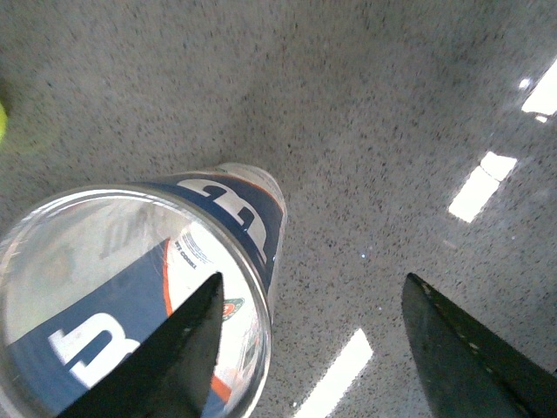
From the lens, the point at [500, 391] is about 63 mm away.
The depth of the point at [307, 21] is 262 mm.
A string stretched from the point at [387, 253] to the point at [307, 21] would measure 197 mm.
In camera coordinates, the point at [390, 191] has a depth of 286 mm.
